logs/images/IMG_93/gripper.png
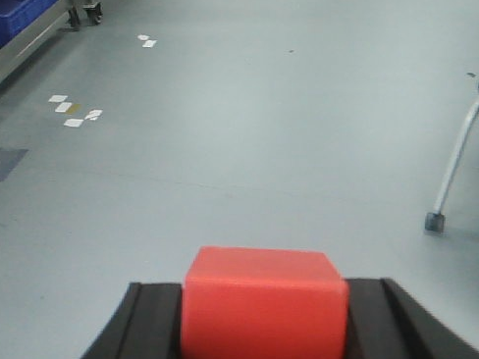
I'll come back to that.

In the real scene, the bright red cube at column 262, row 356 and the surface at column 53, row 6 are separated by 8.4 feet, point to point.
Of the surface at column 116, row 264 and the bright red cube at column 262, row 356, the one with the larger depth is the surface at column 116, row 264.
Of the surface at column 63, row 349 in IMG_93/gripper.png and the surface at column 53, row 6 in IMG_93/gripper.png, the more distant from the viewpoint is the surface at column 53, row 6 in IMG_93/gripper.png.
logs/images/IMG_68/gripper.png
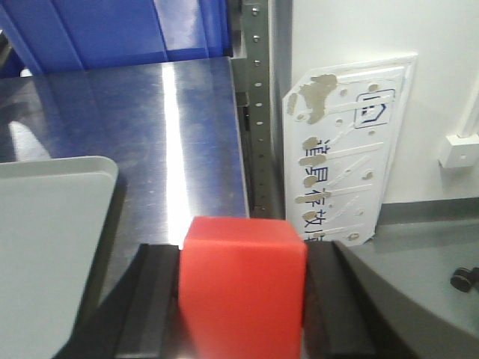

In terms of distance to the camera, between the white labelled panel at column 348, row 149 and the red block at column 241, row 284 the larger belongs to the white labelled panel.
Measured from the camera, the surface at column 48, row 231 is 1.1 feet away.
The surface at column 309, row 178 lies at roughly 3.2 feet from the camera.
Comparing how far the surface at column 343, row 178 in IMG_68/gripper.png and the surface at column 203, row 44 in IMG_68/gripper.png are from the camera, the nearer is the surface at column 203, row 44 in IMG_68/gripper.png.
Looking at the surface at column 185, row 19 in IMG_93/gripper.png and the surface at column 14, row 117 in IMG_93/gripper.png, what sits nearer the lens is the surface at column 14, row 117 in IMG_93/gripper.png.
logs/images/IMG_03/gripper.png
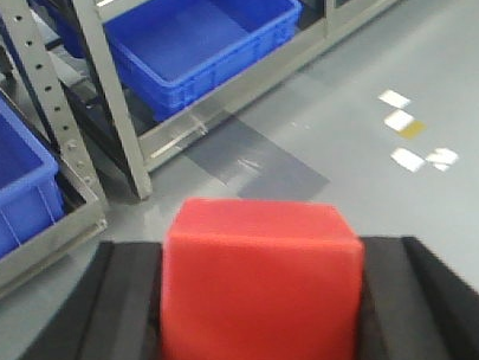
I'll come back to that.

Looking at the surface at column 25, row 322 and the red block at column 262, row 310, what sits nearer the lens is the red block at column 262, row 310.
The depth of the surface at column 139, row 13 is 5.3 feet.
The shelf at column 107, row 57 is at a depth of 3.8 feet.
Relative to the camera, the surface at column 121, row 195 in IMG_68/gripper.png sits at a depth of 1.2 feet.
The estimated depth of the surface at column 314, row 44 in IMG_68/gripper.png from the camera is 2.6 feet.
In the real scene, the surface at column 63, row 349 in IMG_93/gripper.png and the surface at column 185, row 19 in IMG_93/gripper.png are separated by 5.7 feet, point to point.
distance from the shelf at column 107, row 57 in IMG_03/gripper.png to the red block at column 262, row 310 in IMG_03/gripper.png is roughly 3.7 feet
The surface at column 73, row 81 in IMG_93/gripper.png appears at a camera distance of 7.0 feet.
